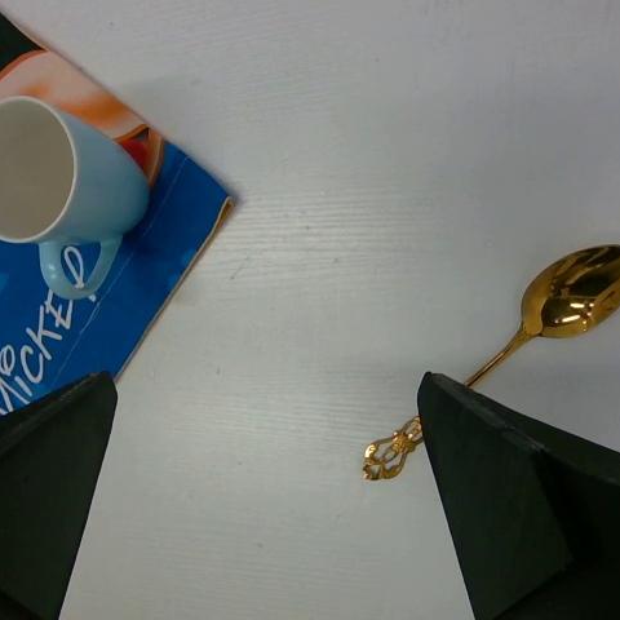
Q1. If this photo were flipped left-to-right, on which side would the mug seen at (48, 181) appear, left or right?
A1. Right

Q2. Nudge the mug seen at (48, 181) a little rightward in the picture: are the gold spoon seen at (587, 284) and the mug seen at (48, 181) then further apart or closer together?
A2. Closer together

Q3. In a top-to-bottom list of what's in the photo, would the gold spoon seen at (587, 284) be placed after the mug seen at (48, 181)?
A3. Yes

